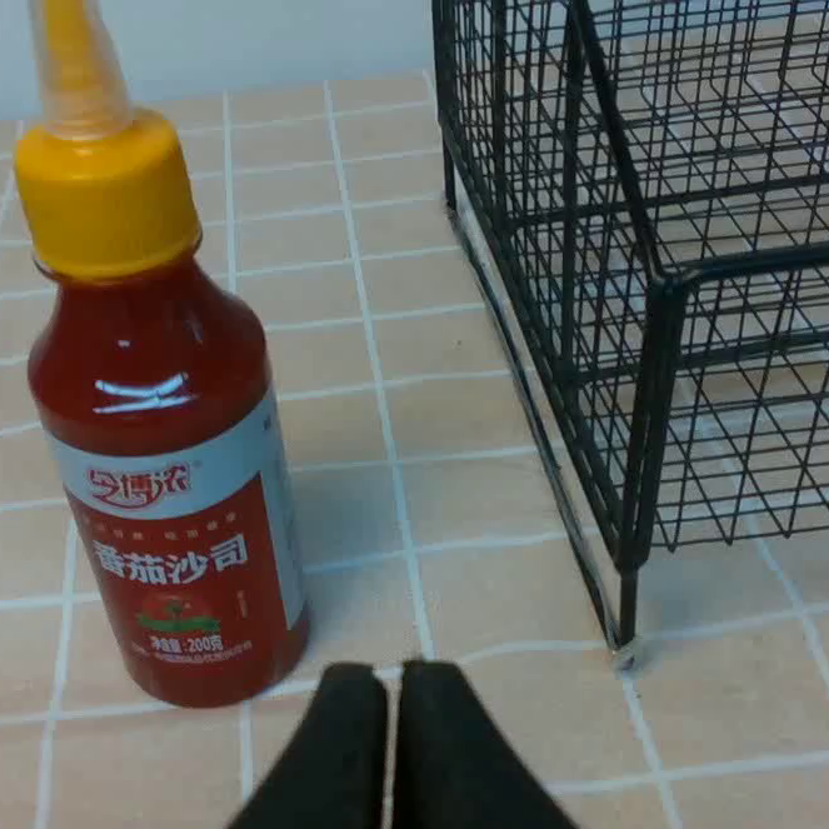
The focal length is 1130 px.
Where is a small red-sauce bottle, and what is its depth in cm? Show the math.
Pixel: (163, 424)
Edge pixels: (27, 368), (264, 333)
Apparent size = sqrt((264 - 27)^2 + (368 - 333)^2) = 240 px
Real size ≈ 4.8 cm
Depth = focal length * real size / apparent size = 1130 * 4.8 / 240 = 22.6 cm
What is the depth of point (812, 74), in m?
0.497
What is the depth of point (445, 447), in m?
0.353
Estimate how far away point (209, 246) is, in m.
0.449
